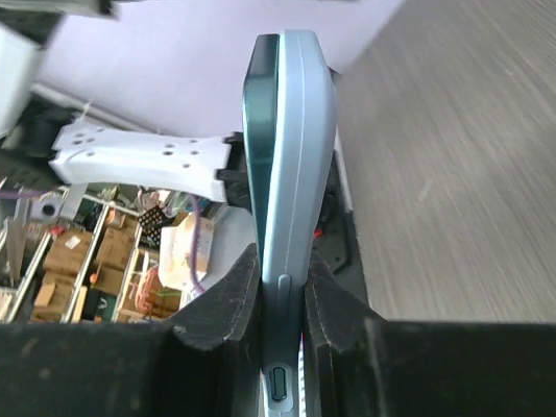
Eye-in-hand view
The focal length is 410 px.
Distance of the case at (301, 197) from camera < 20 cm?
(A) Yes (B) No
(A) Yes
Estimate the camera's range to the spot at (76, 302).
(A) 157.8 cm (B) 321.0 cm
(B) 321.0 cm
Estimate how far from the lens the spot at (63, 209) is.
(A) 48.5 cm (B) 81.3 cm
(B) 81.3 cm
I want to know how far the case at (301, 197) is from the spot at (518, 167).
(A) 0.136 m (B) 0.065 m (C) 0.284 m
(C) 0.284 m
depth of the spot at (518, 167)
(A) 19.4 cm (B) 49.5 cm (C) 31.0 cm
(C) 31.0 cm
